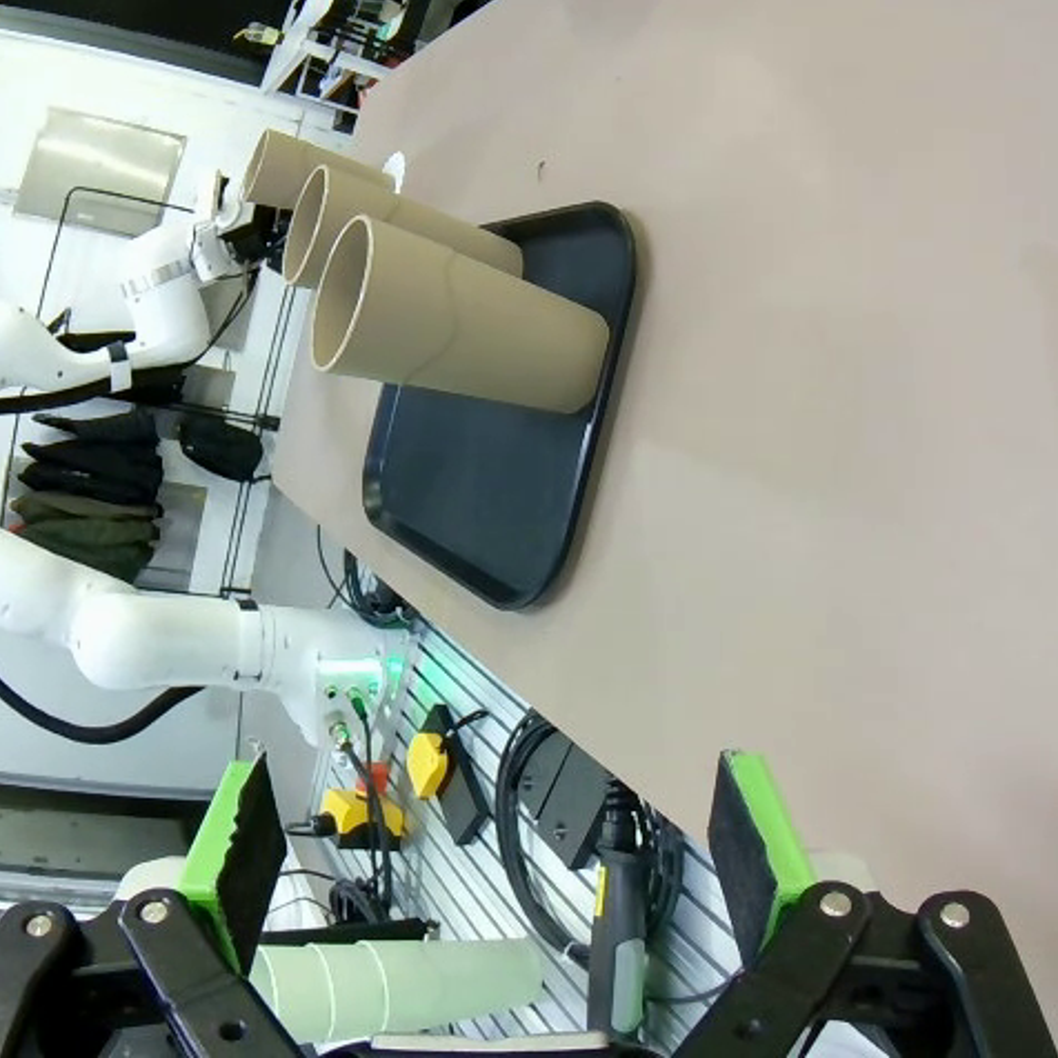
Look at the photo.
* **greater camera distance (the black tray, the cup at pixel (410, 312)):** The black tray.
* **width (the cup at pixel (410, 312)):** 7.3 centimetres.
* **the cup at pixel (410, 312) span:** 16.8 centimetres.
* **straight-line distance the black tray at pixel (474, 481) to the cup at pixel (410, 312):** 21.6 centimetres.
